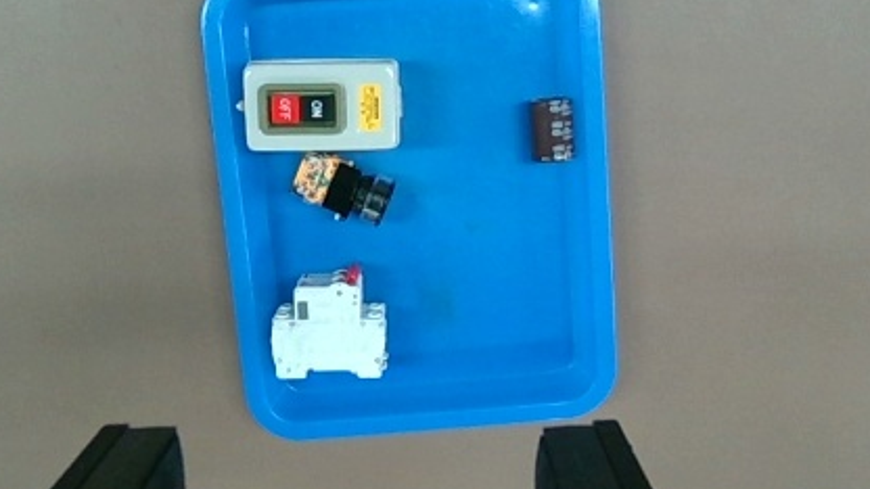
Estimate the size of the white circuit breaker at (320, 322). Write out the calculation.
Actual span ≈ 7.8 cm
Edges: (272, 324), (384, 321)
Span in pixels = √((384 − 272)² + (324 − 321)²) = 112 px
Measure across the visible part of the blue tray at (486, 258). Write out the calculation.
Actual span ≈ 26.2 cm
Edges: (223, 208), (606, 176)
Span in pixels = √((606 − 223)² + (208 − 176)²) = 384 px
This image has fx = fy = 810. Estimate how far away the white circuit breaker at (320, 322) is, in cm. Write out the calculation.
Distance = focal length × actual span / span in pixels = 810 × 7.8 / 112 = 56.4 cm
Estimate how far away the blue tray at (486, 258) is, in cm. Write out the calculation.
Distance = focal length × actual span / span in pixels = 810 × 26.2 / 384 = 55.3 cm
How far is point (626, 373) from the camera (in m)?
0.605
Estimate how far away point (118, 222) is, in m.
0.584
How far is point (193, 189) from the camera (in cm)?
58.0
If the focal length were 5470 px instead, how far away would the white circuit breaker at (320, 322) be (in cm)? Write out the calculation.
Distance = focal length × actual span / span in pixels = 5470 × 7.8 / 112 = 380.9 cm
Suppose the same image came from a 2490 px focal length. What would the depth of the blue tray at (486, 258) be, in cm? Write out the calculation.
Distance = focal length × actual span / span in pixels = 2490 × 26.2 / 384 = 169.9 cm
